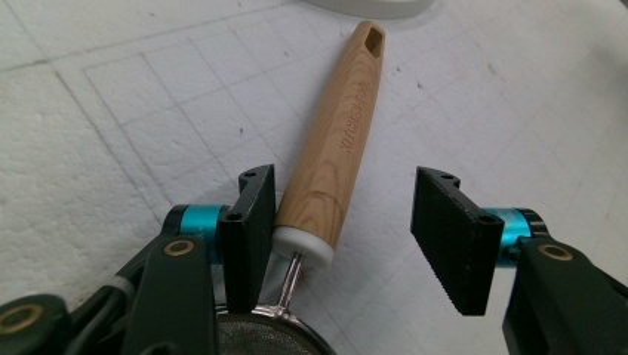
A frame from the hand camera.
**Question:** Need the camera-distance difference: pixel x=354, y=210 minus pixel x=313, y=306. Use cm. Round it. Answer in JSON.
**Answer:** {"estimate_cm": 2}

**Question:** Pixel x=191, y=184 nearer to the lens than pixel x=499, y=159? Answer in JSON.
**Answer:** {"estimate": true}

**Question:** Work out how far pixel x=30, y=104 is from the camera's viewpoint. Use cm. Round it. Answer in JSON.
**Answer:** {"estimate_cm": 10}

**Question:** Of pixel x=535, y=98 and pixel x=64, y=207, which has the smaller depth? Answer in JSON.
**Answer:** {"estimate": "pixel x=64, y=207"}

